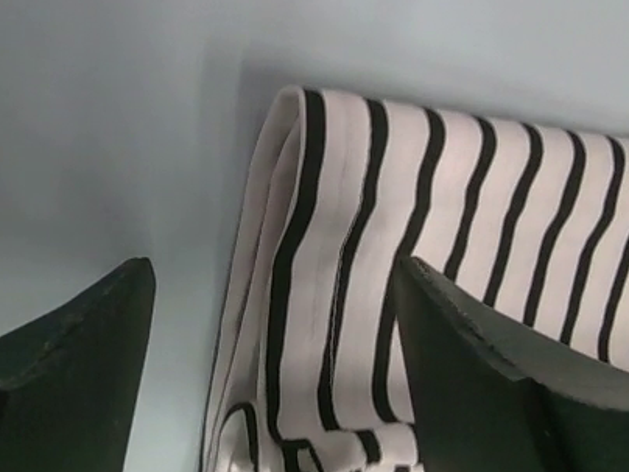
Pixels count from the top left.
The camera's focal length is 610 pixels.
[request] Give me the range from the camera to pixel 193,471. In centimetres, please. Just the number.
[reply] 17.7
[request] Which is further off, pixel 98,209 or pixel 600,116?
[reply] pixel 600,116
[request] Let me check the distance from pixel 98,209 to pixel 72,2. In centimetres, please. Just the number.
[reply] 4.9
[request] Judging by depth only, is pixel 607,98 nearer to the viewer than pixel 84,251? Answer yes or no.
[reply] No.
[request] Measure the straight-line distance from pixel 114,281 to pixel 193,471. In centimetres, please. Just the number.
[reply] 7.9
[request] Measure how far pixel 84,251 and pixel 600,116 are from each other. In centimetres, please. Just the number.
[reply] 16.7
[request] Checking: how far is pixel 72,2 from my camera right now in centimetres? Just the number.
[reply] 13.3
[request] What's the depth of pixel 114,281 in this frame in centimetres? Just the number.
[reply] 12.4
